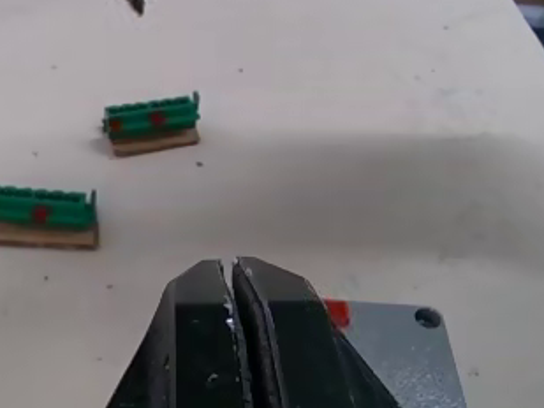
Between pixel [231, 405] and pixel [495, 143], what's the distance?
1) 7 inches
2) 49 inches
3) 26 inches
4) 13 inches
4
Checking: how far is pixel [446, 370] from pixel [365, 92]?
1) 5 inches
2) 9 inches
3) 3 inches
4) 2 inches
2
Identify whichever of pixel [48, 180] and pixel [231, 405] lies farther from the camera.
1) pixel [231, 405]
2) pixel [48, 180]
2
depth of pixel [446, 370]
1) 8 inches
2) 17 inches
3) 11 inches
1
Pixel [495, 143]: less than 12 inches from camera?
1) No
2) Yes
1
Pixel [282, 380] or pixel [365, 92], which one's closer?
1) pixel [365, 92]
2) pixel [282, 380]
2
